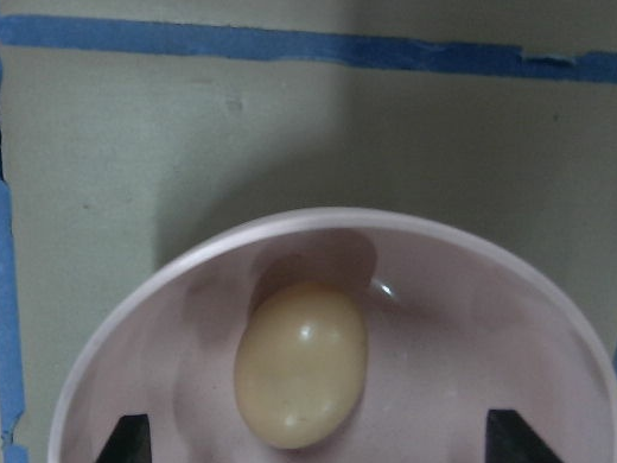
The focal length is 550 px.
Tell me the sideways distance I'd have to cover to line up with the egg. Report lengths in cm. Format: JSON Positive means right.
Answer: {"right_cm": -0.3}
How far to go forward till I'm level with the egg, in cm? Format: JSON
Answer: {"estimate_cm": 1.6}
